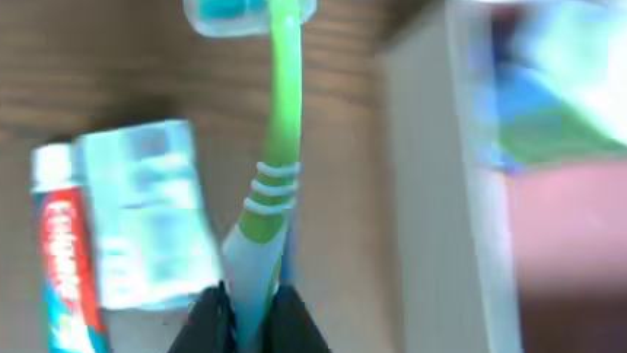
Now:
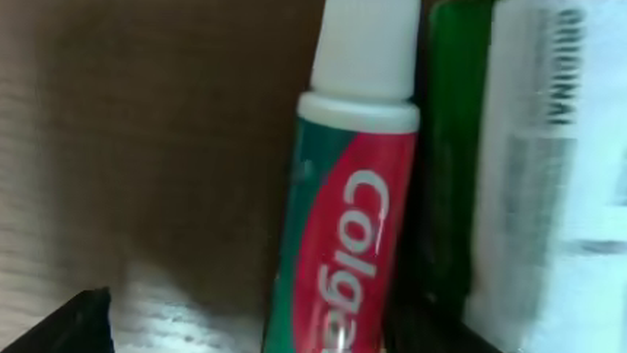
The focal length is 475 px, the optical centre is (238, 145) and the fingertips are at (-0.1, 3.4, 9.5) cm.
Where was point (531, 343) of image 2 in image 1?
[118, 245]
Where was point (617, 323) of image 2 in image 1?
[145, 231]
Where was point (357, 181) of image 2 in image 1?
[55, 205]
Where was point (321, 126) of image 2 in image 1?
[37, 193]
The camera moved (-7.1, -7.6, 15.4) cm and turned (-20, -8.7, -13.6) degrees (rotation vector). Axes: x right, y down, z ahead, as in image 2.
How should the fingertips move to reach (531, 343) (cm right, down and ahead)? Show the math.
Same point in image 1: (118, 245)
Lens distortion: small
Without the rotation = (118, 245) rotated by (20, 8.7, 13.6) degrees = (193, 56)
Parallax in x = 193 − 531 = -338 px
Pixels from centre = 193 − 238 = -45 px
Depth = (focal length × move right − pixels from centre × move ahead) ÷ parallax = (475 × (-7.1) − (-45) × 15.4) ÷ (-338) = (-3372.5 − (-693)) ÷ (-338) = -2679.5 ÷ (-338) = 7.9 cm
Right of the camera = (x − centre x) × depth ÷ focal length = (531 − 238) × 7.9 ÷ 475 = 4.9 cm
Down from the camera = (y − centre y) × depth ÷ focal length = (343 − 145) × 7.9 ÷ 475 = 3.3 cm
From the fingertips = (right, down, depth) − fingertips = (4.9, 3.3, 7.9) − (-0.1, 3.4, 9.5) = (5.0, -0.1, -1.6) cm
Between the fingers? no
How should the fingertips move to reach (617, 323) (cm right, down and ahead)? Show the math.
Same point in image 1: (145, 231)
Lens distortion: small
Without the rotation = (145, 231) rotated by (20, 8.7, 13.6) degrees = (220, 49)
Parallax in x = 220 − 617 = -397 px
Pixels from centre = 220 − 238 = -18 px
Depth = (focal length × move right − pixels from centre × move ahead) ÷ parallax = (475 × (-7.1) − (-18) × 15.4) ÷ (-397) = (-3372.5 − (-277.2)) ÷ (-397) = -3095.3 ÷ (-397) = 7.8 cm
Right of the camera = (x − centre x) × depth ÷ focal length = (617 − 238) × 7.8 ÷ 475 = 6.2 cm
Down from the camera = (y − centre y) × depth ÷ focal length = (323 − 145) × 7.8 ÷ 475 = 2.9 cm
From the fingertips = (right, down, depth) − fingertips = (6.2, 2.9, 7.8) − (-0.1, 3.4, 9.5) = (6.3, -0.5, -1.7) cm
Between the fingers? no
